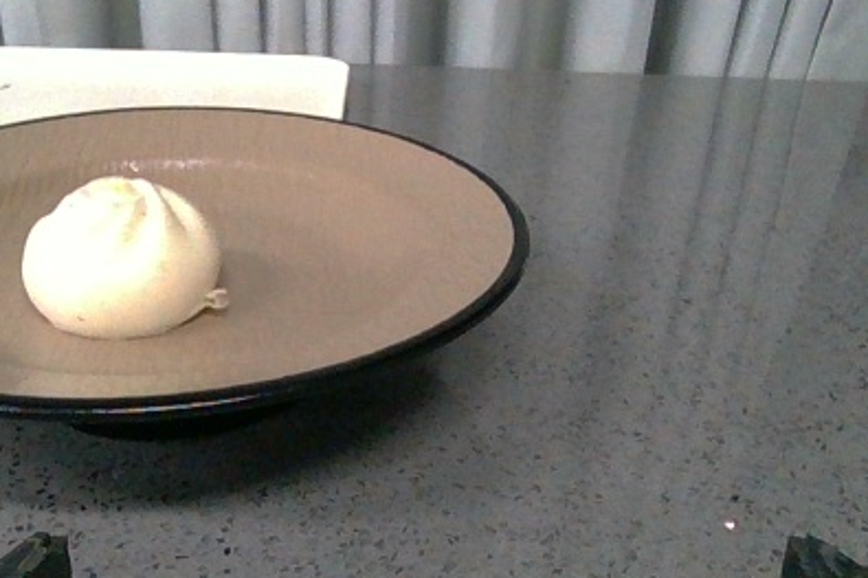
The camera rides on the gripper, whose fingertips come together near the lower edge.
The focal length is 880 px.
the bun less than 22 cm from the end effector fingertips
Yep.
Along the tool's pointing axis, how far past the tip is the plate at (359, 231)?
21.4 cm.
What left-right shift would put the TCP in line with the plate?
Left by 0.1 cm.
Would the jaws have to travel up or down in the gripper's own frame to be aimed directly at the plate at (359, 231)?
Down.
